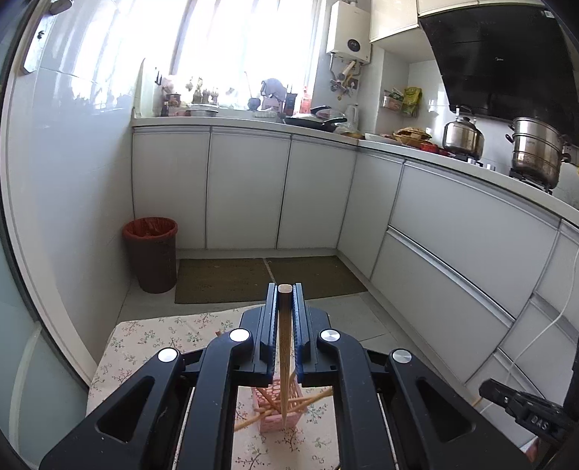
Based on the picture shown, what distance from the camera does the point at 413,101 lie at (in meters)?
1.267

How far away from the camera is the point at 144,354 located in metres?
0.390

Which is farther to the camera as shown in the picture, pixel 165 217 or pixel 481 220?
pixel 165 217

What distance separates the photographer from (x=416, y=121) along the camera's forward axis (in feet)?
4.384

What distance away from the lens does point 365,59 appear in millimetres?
1322

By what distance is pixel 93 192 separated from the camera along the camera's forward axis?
1.835 ft

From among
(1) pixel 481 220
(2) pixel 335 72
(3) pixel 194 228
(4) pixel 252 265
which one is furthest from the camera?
(2) pixel 335 72

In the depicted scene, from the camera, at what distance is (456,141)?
0.790 m

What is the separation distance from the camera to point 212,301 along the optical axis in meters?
0.961

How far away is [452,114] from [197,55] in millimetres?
1818

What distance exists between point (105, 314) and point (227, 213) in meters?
0.767

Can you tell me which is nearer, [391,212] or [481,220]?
[481,220]

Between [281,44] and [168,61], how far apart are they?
0.869 m

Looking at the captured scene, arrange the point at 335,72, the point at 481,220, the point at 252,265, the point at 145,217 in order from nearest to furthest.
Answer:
the point at 481,220
the point at 145,217
the point at 252,265
the point at 335,72

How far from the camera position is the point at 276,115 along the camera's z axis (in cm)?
138.6

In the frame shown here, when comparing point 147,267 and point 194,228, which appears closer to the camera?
point 147,267

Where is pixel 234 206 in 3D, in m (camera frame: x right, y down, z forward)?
(-0.279, -0.145, 1.151)

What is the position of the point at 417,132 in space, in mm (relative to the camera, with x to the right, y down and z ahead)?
(776, -622, 1146)

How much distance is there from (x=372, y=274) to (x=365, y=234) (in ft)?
0.698

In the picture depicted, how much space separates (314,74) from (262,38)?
52.4 centimetres

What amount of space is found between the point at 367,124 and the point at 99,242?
1740 millimetres

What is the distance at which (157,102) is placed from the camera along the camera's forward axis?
1.086 m

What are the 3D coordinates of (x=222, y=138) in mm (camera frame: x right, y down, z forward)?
(-312, -451, 987)
